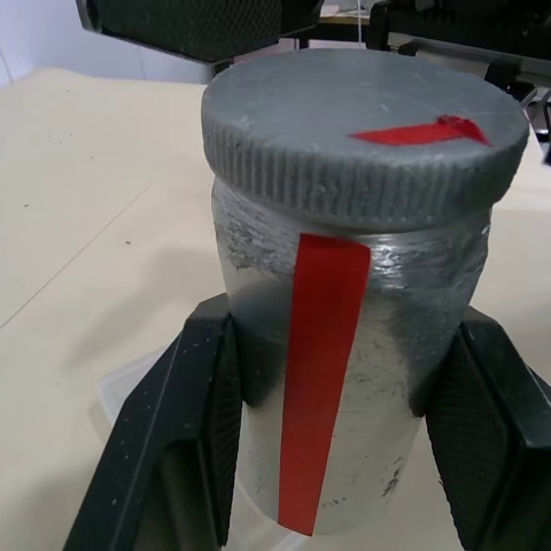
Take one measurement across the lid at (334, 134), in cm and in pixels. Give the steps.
Real span ≈ 4.2 cm
Endpoints: (203, 116), (519, 161)
Apparent span = √((519 − 203)² + (161 − 116)²) = 319 px
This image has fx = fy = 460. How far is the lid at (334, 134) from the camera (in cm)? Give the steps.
Depth = focal length × real span / apparent span = 460 × 4.2 / 319 = 6.1 cm
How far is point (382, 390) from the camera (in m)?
0.072
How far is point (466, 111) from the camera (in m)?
0.063
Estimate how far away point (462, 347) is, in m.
0.073
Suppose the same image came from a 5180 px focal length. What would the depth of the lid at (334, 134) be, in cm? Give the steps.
Depth = focal length × real span / apparent span = 5180 × 4.2 / 319 = 68.2 cm
